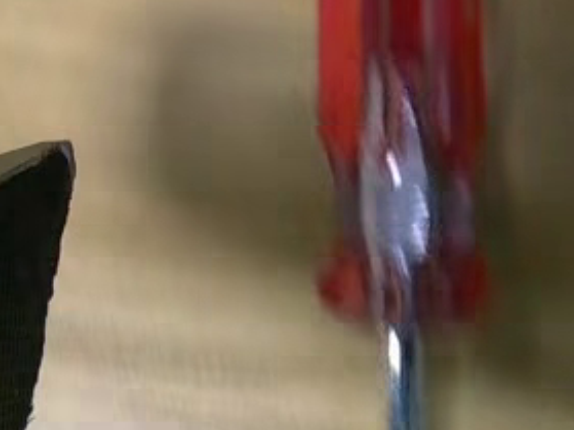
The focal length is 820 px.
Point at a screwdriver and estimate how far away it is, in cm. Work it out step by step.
Location: (404, 103)
Edge pixels: (324, 148), (482, 148)
Size in pixels = 482 − 324 = 158 px
Physical size ≈ 2.2 cm
Depth = focal length × physical size ÷ size in pixels = 820 × 2.2 ÷ 158 = 11.4 cm
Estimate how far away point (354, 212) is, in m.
0.109
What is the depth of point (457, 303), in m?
0.105
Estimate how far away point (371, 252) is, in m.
0.108
